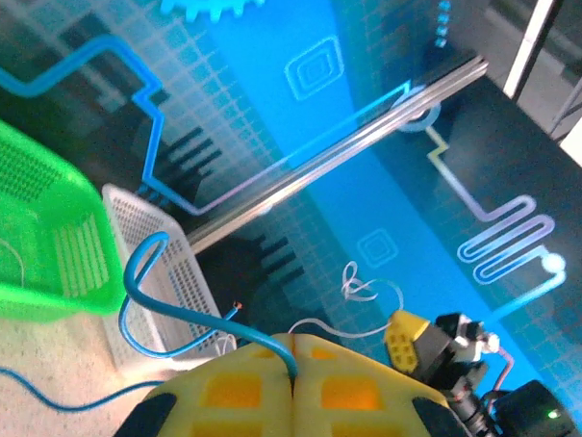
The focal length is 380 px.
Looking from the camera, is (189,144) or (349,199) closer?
(189,144)

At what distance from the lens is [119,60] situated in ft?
1.686

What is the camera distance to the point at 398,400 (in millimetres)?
62

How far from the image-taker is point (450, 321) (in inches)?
18.97

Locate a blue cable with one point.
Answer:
(132, 282)

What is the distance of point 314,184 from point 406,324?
58.6 centimetres

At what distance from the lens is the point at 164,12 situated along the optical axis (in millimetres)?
491

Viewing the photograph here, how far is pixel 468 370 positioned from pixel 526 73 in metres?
2.817

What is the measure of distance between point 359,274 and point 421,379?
1.521 ft

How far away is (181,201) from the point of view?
848 mm

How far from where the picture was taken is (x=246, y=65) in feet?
2.059

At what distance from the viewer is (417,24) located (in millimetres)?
736

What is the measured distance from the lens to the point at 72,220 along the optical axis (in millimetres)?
602

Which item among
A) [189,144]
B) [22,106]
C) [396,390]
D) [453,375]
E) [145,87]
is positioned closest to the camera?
[396,390]

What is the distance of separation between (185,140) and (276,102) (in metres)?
0.191

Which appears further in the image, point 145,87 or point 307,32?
point 307,32

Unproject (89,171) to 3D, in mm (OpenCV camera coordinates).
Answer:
(-353, -82, 650)

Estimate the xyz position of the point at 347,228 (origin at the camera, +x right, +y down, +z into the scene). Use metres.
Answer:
(0.136, 0.024, 0.902)
